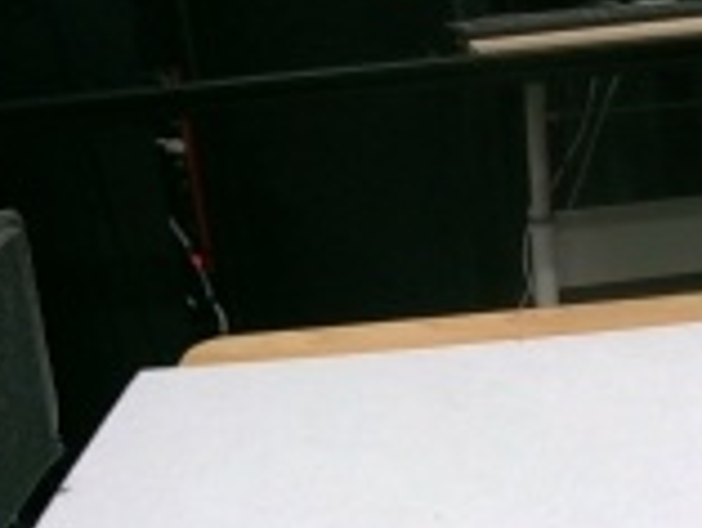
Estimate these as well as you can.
How far back from the surface at <418, 503> is the surface at <681, 310> along the optical axis?
(A) 13.9cm
(B) 9.6cm
(C) 20.0cm
Answer:
(C)
If I'm looking through this camera, how far away is the surface at <610, 512>?
(A) 34.3cm
(B) 18.6cm
Answer:
(A)
distance camera the surface at <409, 409>
(A) 26.3cm
(B) 15.2cm
(C) 45.7cm
Answer:
(C)
Estimate how far the surface at <172, 38> lies from the surface at <409, 409> in the physical scene.
(A) 38.7cm
(B) 17.9cm
(C) 83.5cm
(D) 180.1cm
Answer:
(D)
Range to the surface at <172, 38>?
(A) 333.2cm
(B) 212.5cm
Answer:
(B)
